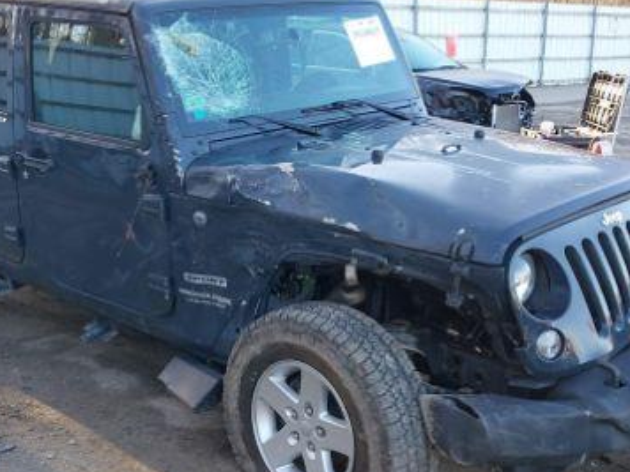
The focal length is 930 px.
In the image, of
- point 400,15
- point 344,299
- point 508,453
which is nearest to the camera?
point 508,453

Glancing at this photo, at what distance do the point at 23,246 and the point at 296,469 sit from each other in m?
1.99

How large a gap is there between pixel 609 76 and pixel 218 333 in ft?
22.8

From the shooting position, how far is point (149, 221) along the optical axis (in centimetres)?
393

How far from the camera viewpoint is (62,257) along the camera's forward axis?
446 cm

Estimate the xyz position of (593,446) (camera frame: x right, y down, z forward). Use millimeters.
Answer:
(897, 681, 3036)

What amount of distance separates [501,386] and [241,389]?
3.23 feet

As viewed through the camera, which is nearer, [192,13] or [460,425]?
[460,425]

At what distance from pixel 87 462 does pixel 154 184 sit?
126cm

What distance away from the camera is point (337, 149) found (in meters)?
3.91

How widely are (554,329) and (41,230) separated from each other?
2584 millimetres

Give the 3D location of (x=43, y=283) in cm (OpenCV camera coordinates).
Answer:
(-139, 24, 469)

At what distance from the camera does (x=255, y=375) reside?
352 cm

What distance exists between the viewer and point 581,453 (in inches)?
120

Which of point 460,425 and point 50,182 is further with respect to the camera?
point 50,182

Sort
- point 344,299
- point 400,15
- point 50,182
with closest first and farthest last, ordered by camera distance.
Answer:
point 344,299, point 50,182, point 400,15

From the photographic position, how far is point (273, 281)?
11.8 ft

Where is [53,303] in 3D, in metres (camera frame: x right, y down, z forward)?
(-1.76, 0.45, 6.16)

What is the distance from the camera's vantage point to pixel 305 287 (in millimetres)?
3810

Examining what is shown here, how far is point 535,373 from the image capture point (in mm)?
3135

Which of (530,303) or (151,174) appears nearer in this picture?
(530,303)

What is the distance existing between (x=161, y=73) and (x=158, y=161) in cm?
37

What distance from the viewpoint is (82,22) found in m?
4.17
